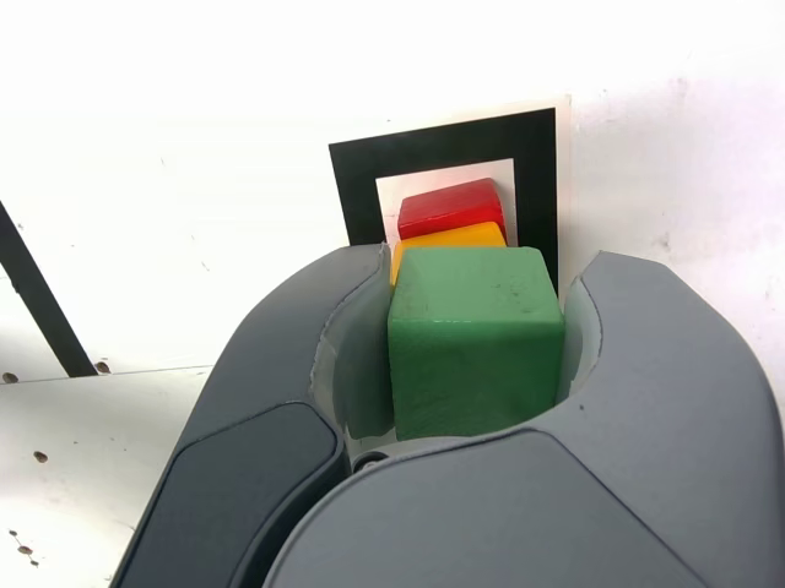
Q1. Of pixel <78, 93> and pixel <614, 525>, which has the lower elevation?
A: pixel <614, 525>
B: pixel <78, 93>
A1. B: pixel <78, 93>

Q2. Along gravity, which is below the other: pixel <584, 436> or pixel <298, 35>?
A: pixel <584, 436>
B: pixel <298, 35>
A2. B: pixel <298, 35>

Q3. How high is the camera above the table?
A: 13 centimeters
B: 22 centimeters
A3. B: 22 centimeters

